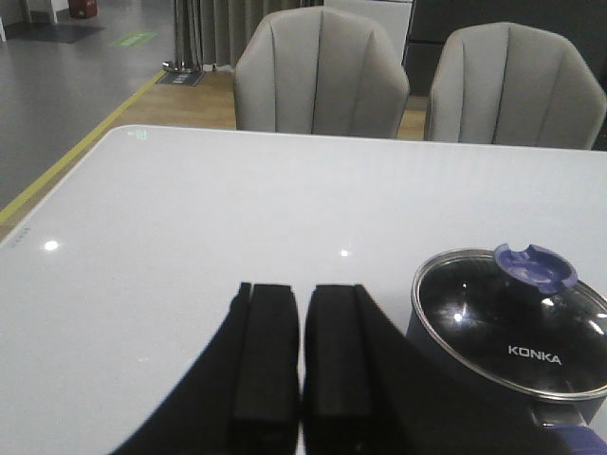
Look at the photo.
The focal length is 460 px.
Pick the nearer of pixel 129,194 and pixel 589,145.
pixel 129,194

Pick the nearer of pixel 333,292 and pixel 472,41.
pixel 333,292

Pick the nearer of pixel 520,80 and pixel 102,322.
pixel 102,322

